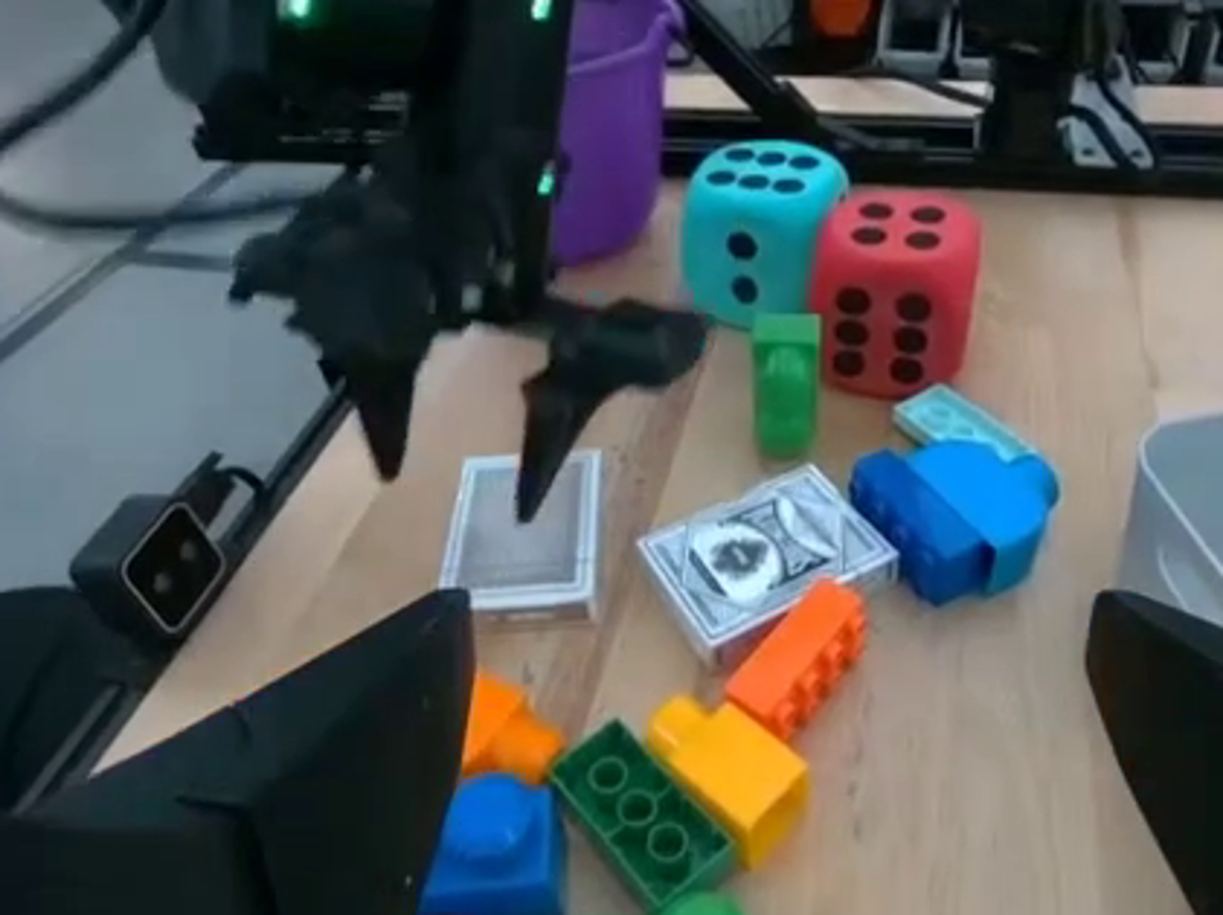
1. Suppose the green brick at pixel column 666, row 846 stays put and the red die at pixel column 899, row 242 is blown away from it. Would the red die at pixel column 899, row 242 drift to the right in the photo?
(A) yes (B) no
(A) yes
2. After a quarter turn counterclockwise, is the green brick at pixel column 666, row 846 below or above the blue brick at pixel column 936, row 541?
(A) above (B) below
(B) below
